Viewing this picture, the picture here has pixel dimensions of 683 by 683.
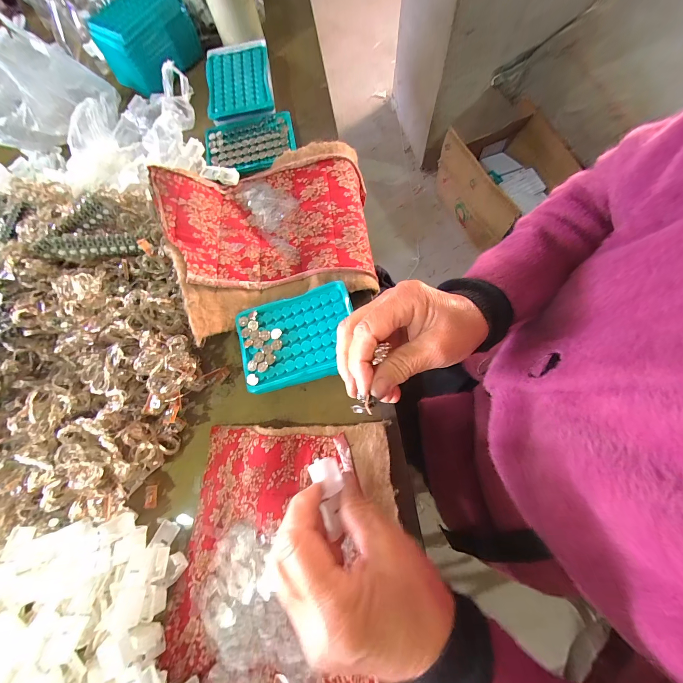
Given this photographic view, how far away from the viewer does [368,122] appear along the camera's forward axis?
1.315m

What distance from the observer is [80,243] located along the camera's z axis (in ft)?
1.095

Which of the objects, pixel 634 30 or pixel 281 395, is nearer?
pixel 281 395

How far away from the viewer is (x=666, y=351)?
166mm

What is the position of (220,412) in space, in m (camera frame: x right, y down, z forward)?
(-0.139, 0.082, 0.335)

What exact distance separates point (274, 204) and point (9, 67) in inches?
13.49

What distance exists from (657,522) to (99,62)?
0.958 meters

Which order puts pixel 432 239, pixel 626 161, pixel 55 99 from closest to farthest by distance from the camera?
pixel 626 161
pixel 55 99
pixel 432 239

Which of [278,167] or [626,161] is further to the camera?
[278,167]

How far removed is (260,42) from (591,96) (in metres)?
0.801

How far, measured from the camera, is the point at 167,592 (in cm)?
28.0

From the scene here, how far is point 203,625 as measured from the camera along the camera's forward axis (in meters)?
0.270

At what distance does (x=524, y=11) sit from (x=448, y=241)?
24.11 inches

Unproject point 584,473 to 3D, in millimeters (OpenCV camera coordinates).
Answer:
(148, 80, 178)

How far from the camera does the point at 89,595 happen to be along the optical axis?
26.0cm

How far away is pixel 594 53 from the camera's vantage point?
721 millimetres

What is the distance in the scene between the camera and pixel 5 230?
36.7 cm

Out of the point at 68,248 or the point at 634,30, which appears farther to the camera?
the point at 634,30

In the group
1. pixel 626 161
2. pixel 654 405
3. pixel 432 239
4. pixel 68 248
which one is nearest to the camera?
pixel 654 405

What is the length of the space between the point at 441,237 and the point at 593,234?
0.935 meters

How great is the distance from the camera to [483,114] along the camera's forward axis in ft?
3.420

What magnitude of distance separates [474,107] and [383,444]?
1.213 metres

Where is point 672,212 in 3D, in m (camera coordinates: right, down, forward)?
(0.228, -0.089, 0.202)
